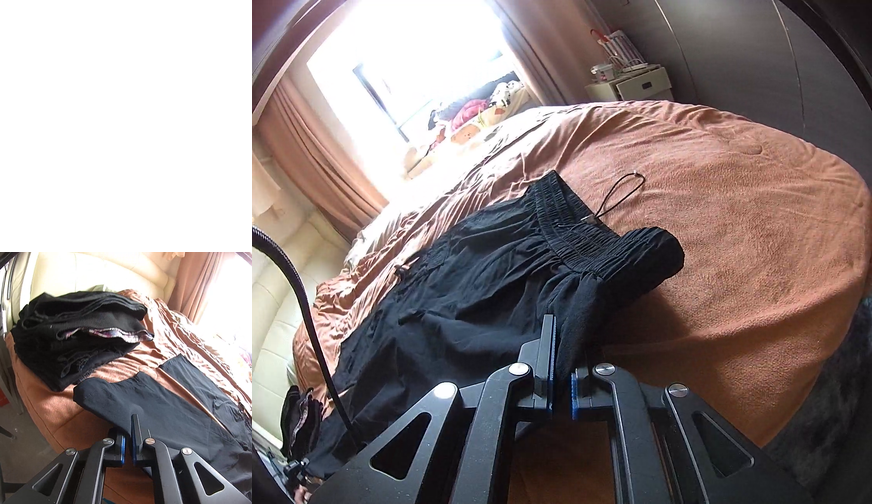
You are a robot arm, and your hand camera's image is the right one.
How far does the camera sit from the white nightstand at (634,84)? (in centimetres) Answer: 107.0 cm
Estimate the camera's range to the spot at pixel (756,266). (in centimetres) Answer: 15.3 cm
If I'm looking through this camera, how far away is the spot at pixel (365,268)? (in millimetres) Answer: 883 mm
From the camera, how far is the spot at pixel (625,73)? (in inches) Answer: 43.2 in
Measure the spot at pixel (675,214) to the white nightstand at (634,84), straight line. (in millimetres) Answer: 1328 mm
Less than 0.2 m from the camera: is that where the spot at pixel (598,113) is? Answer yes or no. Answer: No
